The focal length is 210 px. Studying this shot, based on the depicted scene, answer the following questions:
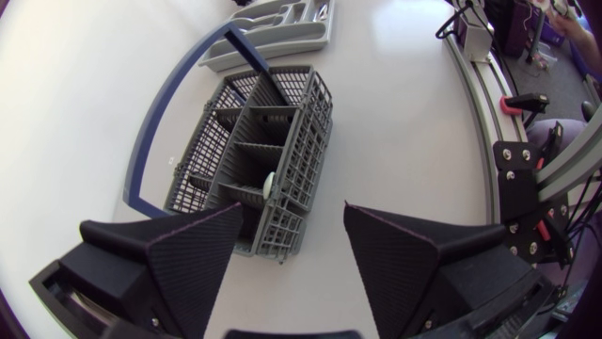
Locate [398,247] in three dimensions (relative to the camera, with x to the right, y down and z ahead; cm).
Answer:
(3.6, 3.2, 6.1)

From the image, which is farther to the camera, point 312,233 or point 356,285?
point 312,233

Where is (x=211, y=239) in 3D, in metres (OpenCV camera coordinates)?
(-0.032, 0.034, 0.075)

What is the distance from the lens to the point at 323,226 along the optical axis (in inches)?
10.59

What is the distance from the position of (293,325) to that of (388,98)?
1.204ft

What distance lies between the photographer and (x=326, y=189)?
290 mm

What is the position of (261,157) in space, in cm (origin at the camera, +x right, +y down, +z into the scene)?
(-3.7, 0.5, 25.4)

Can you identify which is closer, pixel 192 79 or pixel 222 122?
pixel 222 122

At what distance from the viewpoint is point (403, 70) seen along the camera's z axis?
327 millimetres

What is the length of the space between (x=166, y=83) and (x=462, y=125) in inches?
14.79

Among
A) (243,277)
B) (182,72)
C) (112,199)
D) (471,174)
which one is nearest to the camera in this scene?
(182,72)

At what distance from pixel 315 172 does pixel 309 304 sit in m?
0.177

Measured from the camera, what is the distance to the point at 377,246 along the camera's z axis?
0.074 metres

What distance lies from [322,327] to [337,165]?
0.748 feet

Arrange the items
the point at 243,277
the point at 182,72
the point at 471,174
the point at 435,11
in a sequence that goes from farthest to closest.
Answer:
the point at 435,11, the point at 243,277, the point at 471,174, the point at 182,72

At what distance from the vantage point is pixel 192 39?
79.1cm

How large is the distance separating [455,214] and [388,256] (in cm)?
22.5

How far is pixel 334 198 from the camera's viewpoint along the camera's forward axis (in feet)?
0.921

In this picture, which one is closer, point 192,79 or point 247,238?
point 247,238

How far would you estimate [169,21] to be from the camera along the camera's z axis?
2.170 feet

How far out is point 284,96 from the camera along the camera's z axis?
0.310 m

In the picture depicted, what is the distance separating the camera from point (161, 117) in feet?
0.481

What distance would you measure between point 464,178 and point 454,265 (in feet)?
0.847
